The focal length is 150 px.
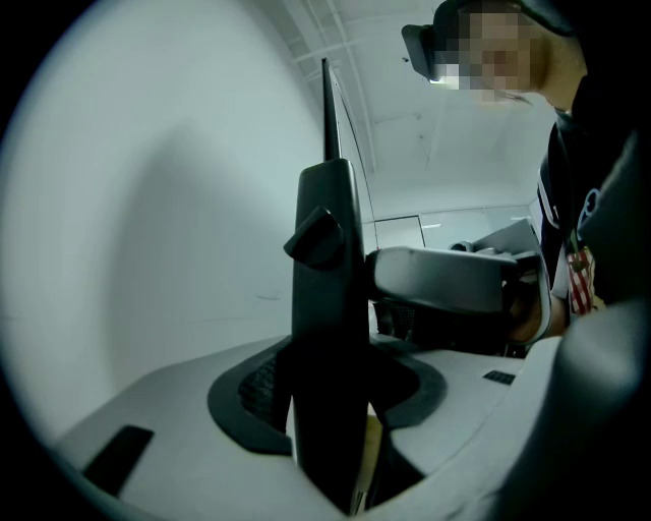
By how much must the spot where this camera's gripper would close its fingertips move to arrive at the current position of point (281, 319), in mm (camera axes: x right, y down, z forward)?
(-168, 162, 416)

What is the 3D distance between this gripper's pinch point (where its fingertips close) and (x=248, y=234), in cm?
42.6

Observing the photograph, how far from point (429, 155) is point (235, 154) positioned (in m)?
2.942

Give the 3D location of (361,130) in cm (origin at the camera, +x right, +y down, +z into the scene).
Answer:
(52.2, -185.7, 179.4)

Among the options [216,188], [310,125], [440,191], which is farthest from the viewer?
[440,191]

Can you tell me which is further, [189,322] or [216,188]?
[216,188]

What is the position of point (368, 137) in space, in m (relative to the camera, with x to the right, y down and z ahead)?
(0.613, -1.722, 1.790)

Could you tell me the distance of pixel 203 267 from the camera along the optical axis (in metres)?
0.309

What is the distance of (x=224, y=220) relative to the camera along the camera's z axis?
14.40 inches

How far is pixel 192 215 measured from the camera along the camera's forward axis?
0.288m

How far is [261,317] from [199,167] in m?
0.463

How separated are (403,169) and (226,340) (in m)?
3.208

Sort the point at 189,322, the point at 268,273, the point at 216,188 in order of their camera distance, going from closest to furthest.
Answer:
the point at 189,322, the point at 216,188, the point at 268,273

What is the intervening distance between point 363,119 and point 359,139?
1.125 feet

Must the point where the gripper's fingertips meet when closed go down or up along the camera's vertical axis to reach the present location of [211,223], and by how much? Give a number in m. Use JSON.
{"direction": "up", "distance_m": 0.146}

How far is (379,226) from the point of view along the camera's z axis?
240.8cm

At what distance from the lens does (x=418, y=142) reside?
1.946 meters

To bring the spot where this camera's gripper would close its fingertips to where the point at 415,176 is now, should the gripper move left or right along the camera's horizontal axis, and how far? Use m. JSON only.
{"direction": "right", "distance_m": 1.575}

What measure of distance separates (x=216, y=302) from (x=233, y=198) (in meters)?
0.292

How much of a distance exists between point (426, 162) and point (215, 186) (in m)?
3.211

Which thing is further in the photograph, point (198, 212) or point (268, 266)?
point (268, 266)

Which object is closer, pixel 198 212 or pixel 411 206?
pixel 198 212

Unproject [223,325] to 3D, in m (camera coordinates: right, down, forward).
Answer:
(-0.254, 0.164, 0.326)

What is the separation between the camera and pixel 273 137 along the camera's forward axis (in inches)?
22.47

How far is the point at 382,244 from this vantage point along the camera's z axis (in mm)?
2362

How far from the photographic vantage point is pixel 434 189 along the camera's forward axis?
2.139 meters

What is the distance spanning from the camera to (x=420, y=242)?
212.7 centimetres
